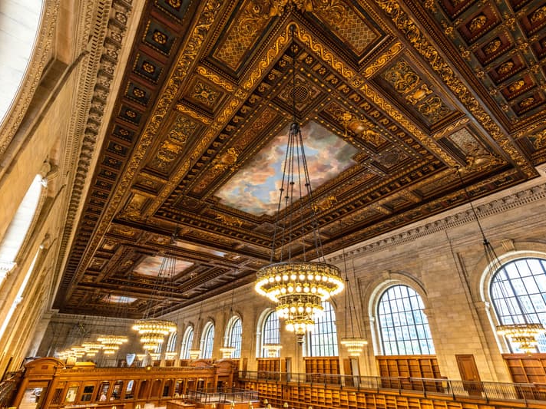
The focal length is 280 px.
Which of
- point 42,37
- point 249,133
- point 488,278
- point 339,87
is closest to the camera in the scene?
point 42,37

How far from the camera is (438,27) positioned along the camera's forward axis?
446cm

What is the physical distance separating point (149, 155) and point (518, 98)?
849cm

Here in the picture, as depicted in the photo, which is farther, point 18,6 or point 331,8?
point 331,8

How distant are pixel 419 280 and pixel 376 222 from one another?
8.44ft

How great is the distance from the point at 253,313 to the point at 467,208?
1318 centimetres

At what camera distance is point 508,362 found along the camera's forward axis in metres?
7.48

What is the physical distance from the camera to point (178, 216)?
989cm

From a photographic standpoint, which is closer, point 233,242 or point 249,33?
point 249,33

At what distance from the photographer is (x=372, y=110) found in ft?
19.8

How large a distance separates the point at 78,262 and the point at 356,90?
14.0 metres

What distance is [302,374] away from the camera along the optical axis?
12.0m

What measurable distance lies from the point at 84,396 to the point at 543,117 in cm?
2004

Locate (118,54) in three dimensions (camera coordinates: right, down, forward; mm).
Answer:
(-2324, -2260, 4257)

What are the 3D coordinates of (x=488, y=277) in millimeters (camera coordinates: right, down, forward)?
(6774, 2289, 8485)

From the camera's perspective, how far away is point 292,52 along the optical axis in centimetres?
484

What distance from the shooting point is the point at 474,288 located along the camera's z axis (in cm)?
853

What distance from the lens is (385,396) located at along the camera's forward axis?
920 centimetres

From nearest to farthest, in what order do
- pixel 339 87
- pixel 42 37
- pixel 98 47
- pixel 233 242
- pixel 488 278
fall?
pixel 42 37, pixel 98 47, pixel 339 87, pixel 488 278, pixel 233 242

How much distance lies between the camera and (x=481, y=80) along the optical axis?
5358 mm

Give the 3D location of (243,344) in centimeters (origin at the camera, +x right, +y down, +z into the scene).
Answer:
(-188, 887, 1764)

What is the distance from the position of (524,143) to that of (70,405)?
1853 centimetres
